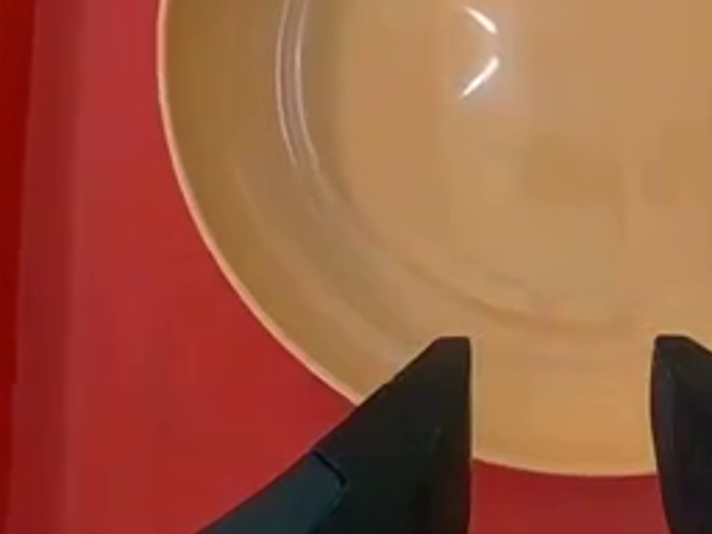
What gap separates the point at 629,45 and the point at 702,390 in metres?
0.223

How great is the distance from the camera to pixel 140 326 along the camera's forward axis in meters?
0.295

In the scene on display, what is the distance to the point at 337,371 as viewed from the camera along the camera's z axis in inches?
9.90

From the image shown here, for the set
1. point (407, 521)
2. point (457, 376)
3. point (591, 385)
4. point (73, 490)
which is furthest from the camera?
point (73, 490)

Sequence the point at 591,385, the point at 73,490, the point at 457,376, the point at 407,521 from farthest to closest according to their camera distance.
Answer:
1. the point at 73,490
2. the point at 591,385
3. the point at 457,376
4. the point at 407,521

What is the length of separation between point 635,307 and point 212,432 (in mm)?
136

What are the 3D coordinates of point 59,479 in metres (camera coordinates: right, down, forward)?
(-0.088, 0.064, 0.292)

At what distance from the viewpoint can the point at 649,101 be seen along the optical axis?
281 mm

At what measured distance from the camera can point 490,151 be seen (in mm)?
286

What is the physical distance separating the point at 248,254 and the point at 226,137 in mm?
38

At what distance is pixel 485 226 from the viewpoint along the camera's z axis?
284 millimetres

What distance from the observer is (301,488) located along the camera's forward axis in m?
0.070

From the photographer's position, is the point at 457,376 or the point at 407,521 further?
the point at 457,376

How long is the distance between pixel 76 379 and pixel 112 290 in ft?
0.096

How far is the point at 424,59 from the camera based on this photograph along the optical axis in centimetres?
29.3

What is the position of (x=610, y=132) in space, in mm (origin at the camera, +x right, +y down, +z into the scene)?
(82, -44, 281)

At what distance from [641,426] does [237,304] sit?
0.129 metres

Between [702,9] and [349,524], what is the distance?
267 mm

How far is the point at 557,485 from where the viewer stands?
10.68 inches

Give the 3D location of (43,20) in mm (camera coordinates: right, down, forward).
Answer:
(-102, -82, 313)

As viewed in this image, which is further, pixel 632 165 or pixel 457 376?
pixel 632 165

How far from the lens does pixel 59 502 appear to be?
291mm

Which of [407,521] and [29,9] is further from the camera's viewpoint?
[29,9]
